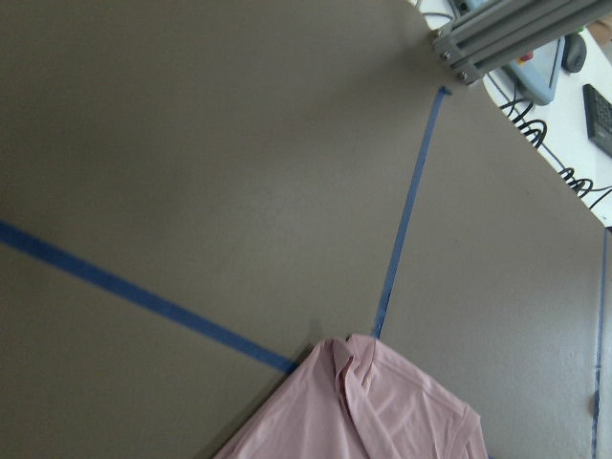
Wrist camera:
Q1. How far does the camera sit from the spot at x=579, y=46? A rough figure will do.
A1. 98 cm.

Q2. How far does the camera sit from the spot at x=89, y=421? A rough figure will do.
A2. 23 cm.

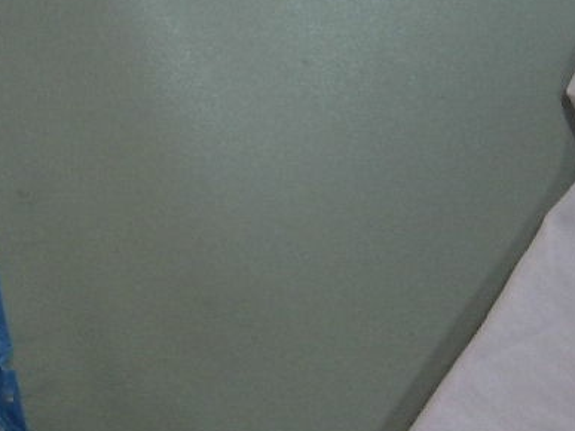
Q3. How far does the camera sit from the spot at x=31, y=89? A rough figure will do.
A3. 17 cm.

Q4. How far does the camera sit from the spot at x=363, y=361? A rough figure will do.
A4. 18 cm.

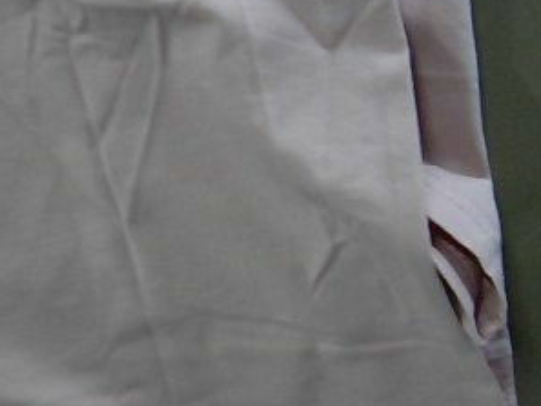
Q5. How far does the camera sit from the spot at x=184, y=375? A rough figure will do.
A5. 30 cm.

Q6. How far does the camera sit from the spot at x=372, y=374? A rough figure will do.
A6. 29 cm.

